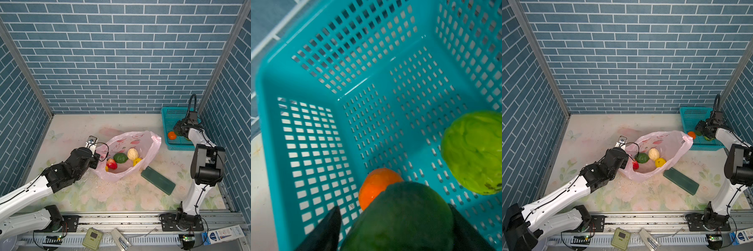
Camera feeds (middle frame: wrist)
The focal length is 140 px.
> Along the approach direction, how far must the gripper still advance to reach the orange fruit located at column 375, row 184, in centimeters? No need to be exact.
Roughly 5 cm
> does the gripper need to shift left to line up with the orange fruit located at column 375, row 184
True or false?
True
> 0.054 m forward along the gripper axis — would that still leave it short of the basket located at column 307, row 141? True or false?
True
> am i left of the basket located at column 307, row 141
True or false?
False
